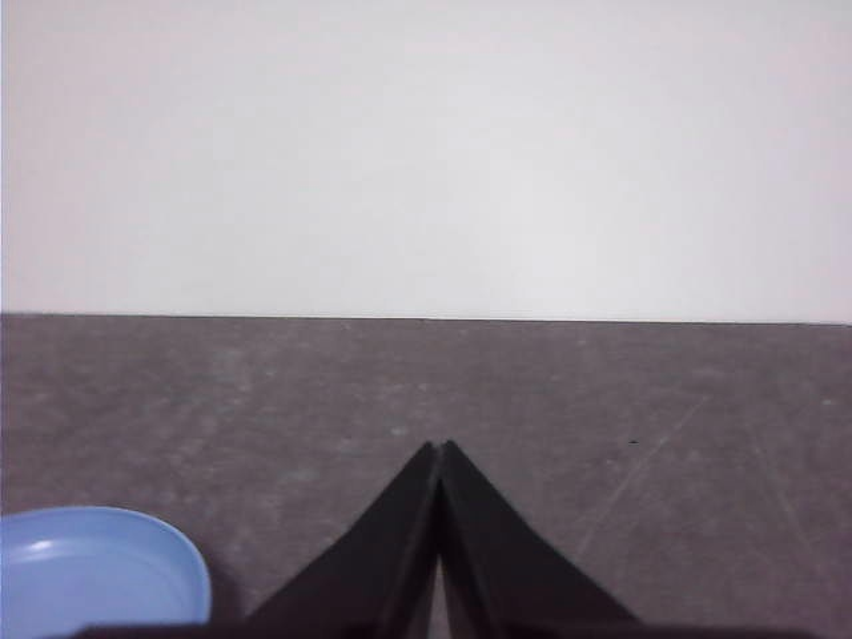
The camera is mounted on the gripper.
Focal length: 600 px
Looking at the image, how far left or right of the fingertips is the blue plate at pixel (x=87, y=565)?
left: 20.0 cm
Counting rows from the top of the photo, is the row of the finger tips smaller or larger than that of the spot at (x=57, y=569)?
smaller
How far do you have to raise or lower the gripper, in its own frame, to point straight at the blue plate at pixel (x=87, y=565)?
down: 18.4 cm
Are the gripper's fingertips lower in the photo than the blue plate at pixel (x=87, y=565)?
no
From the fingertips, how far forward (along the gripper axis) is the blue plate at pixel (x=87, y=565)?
16.6 cm
